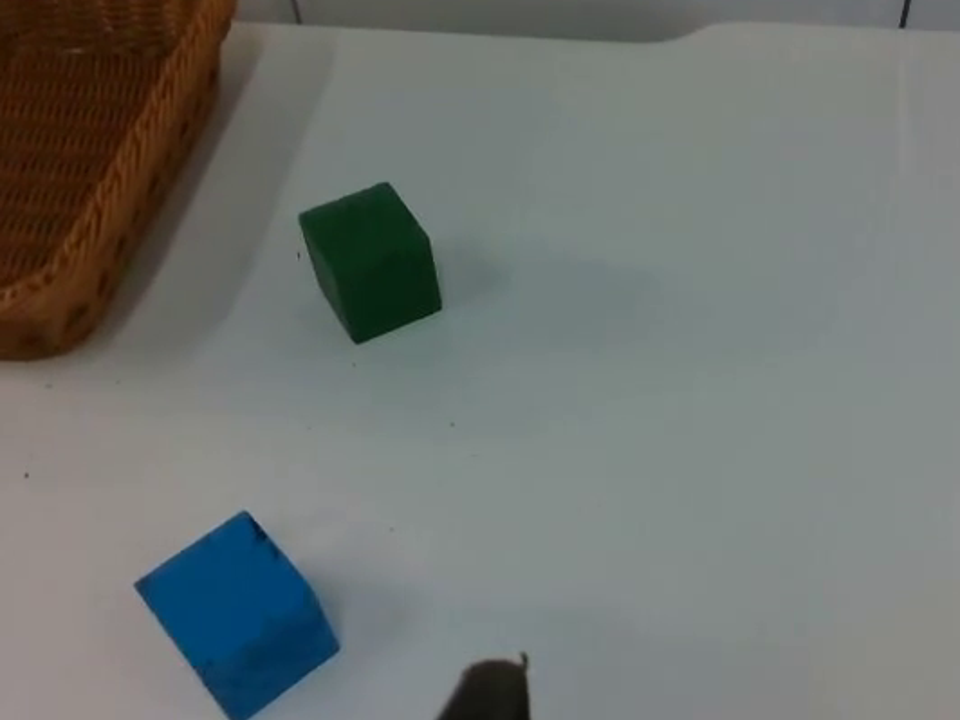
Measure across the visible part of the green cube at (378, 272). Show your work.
Physical size ≈ 6.8 cm
Opposite edges: (349, 195), (399, 327)
Size in pixels = √((399 − 349)² + (327 − 195)²) = 141 px
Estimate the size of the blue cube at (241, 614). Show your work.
Physical size ≈ 6.7 cm
Opposite edges: (192, 545), (292, 684)
Size in pixels = √((292 − 192)² + (684 − 545)²) = 171 px
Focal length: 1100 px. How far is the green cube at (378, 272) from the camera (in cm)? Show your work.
Depth = focal length × physical size / size in pixels = 1100 × 6.8 / 141 = 53.0 cm
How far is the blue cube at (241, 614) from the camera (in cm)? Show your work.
Depth = focal length × physical size / size in pixels = 1100 × 6.7 / 171 = 43.1 cm
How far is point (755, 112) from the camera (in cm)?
65.1
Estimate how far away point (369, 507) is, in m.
0.488
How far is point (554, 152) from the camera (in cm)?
63.5
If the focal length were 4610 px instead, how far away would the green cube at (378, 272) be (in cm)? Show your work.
Depth = focal length × physical size / size in pixels = 4610 × 6.8 / 141 = 222.3 cm
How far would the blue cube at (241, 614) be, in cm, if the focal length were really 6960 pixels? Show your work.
Depth = focal length × physical size / size in pixels = 6960 × 6.7 / 171 = 272.7 cm
